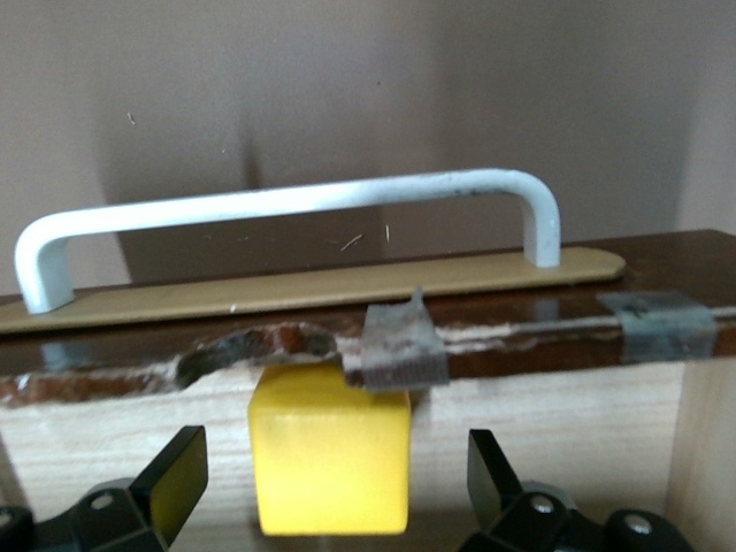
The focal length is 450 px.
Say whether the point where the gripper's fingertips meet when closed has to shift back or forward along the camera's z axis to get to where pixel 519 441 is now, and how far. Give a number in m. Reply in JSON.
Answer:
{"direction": "forward", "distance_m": 0.029}

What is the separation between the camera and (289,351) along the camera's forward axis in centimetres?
12.2

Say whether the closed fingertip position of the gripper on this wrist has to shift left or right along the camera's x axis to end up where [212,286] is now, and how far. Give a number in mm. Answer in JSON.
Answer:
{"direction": "left", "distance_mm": 42}

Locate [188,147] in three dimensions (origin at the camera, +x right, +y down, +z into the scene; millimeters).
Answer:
(-110, -78, 266)

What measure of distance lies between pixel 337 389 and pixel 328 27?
0.667 ft

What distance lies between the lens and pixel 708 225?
0.920ft

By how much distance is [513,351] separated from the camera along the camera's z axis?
4.10 inches

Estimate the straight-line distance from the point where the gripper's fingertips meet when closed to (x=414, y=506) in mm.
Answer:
69

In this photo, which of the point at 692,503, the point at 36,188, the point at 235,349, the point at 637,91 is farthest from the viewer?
the point at 36,188

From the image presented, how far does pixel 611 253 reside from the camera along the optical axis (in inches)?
6.01

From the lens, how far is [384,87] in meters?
0.254

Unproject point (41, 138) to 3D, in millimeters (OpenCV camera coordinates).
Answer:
(-198, -84, 265)

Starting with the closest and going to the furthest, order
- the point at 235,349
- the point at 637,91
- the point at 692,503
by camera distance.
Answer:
the point at 235,349 < the point at 692,503 < the point at 637,91

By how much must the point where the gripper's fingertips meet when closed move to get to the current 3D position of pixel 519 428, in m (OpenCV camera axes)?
(0.075, 0.005, 0.027)

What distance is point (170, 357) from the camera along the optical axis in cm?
11.0

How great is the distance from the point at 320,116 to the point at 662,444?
0.783 feet

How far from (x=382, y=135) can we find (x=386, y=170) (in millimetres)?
21

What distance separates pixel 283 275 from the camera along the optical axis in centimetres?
15.1

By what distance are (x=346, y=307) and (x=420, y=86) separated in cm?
17.7

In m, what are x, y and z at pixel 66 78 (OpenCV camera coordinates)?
(-0.175, -0.115, 0.253)

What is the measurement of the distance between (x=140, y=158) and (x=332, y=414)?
21.8 cm

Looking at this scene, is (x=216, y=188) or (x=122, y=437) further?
(x=216, y=188)

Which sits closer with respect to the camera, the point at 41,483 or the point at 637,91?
the point at 41,483

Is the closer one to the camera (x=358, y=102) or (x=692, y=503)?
(x=692, y=503)

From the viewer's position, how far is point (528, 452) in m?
0.195

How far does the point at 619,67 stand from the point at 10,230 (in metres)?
0.385

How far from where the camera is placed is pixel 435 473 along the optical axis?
0.651 feet
